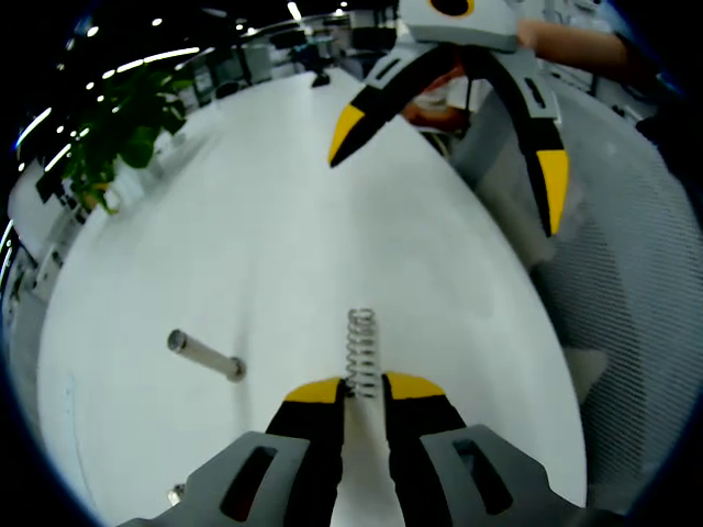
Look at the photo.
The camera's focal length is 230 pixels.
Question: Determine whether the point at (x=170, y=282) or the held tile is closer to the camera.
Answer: held tile not found

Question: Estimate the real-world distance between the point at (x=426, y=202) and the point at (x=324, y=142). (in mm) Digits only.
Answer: 189

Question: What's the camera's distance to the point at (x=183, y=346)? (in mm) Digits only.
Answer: 81

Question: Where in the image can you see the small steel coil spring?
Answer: (x=360, y=340)

